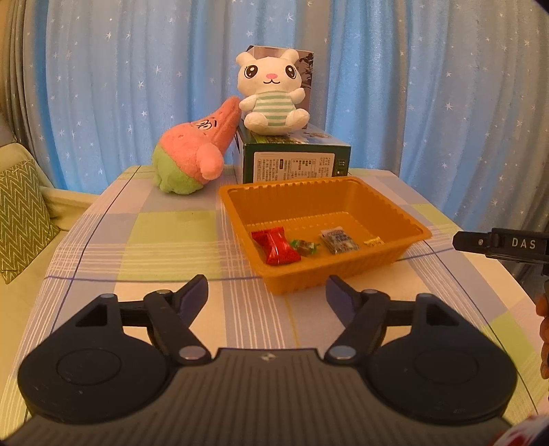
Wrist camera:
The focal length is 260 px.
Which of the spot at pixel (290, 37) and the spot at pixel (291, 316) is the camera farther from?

The spot at pixel (290, 37).

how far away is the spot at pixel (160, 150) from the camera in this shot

48.4 cm.

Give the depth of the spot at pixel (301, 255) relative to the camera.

37.1 cm.

